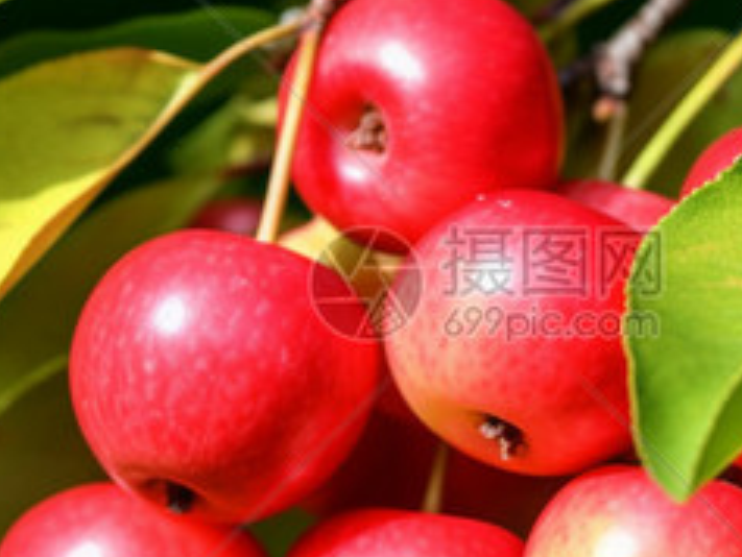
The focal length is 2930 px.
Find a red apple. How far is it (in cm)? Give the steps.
Location: (223, 373)
Opposite edges: (70, 348), (374, 398)
Size in pixels = sqrt((374 - 70)^2 + (398 - 348)^2) = 308 px
Real size ≈ 2.9 cm
Distance from the camera = focal length * real size / size in pixels = 2930 * 2.9 / 308 = 27.6 cm
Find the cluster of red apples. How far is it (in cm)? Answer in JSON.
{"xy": [552, 486], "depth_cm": 30.0}
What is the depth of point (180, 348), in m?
0.28
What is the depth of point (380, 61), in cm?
29.0
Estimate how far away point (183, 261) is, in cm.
28.0
